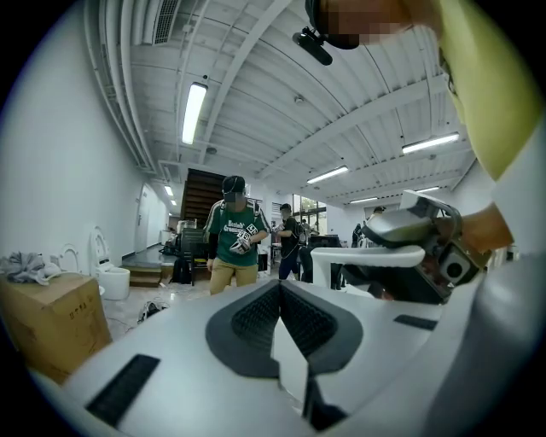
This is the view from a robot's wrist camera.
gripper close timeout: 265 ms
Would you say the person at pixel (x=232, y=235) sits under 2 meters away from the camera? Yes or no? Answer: Yes.
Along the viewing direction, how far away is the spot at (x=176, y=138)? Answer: Approximately 1.86 meters.
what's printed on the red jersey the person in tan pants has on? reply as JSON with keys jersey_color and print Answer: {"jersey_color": "green", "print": "white lettering"}
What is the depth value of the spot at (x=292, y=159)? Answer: Approximately 2.67 meters.
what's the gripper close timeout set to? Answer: 265 ms
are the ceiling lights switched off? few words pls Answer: no, they're on
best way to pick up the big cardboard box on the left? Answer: clear the cloth off, support from below
